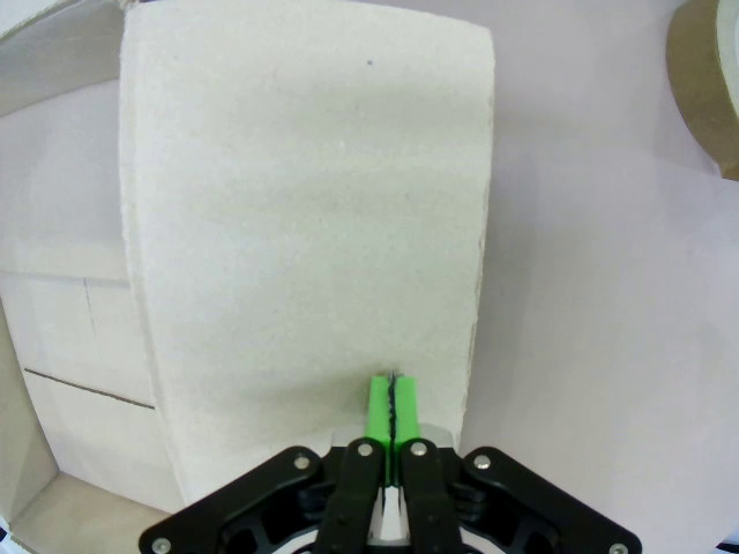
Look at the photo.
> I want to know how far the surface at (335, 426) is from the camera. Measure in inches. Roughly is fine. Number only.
5
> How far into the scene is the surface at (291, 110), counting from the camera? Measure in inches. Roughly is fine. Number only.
4
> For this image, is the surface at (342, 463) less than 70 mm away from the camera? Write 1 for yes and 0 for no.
0
